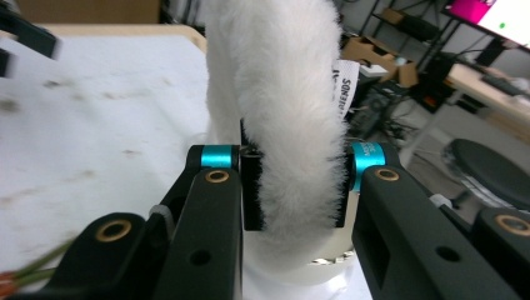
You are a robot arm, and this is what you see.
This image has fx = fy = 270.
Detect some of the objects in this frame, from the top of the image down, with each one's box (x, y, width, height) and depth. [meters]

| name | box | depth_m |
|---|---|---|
| metal shelf | [360, 0, 100, 70] | 2.595 |
| cardboard box | [380, 8, 24, 17] | 2.793 |
| cardboard box | [341, 38, 78, 50] | 2.418 |
| wooden desk | [400, 64, 130, 102] | 1.152 |
| black keyboard | [481, 74, 49, 25] | 1.165 |
| cardboard box | [480, 109, 50, 36] | 1.542 |
| black stool | [442, 139, 88, 72] | 0.841 |

